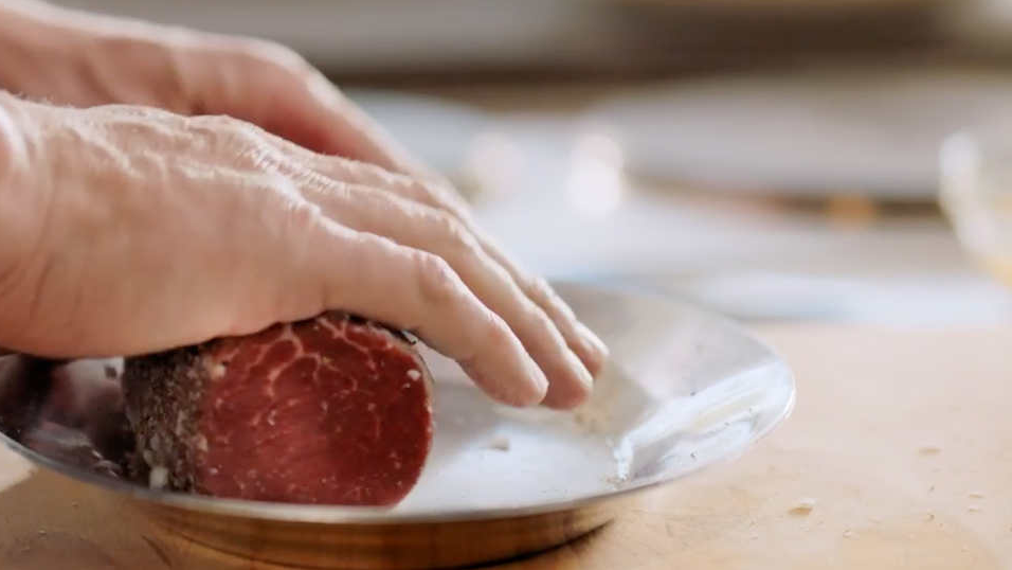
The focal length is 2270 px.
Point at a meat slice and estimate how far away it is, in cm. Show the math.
Pixel: (287, 415)
Opposite edges: (129, 417), (429, 412)
Span in the image = √((429 − 129)² + (417 − 412)²) = 300 px
Physical span ≈ 8.2 cm
Distance from the camera = focal length × physical span / span in the image = 2270 × 8.2 / 300 = 62.0 cm
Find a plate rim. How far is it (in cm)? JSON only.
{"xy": [420, 516], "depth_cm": 57.7}
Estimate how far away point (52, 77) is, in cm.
79.0
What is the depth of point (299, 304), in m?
0.621
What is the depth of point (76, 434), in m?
0.667
